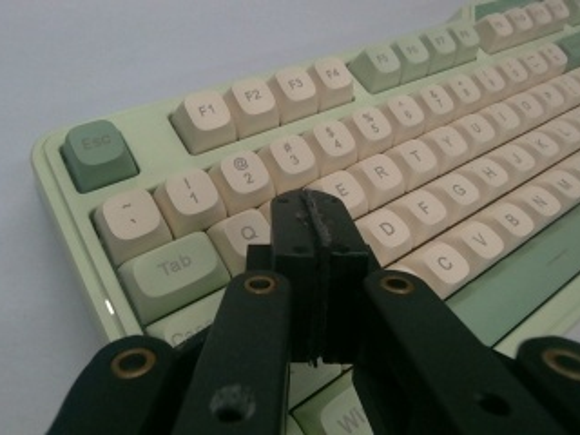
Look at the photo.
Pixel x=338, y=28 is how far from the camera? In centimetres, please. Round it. About 25 centimetres.
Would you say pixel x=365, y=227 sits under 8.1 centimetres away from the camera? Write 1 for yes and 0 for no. 0
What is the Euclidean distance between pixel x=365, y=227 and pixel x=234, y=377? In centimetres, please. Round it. About 8 centimetres.
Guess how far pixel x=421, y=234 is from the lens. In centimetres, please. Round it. About 14 centimetres.
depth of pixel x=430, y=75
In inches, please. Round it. About 7 inches.
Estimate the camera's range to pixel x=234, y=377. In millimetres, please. About 53 millimetres.
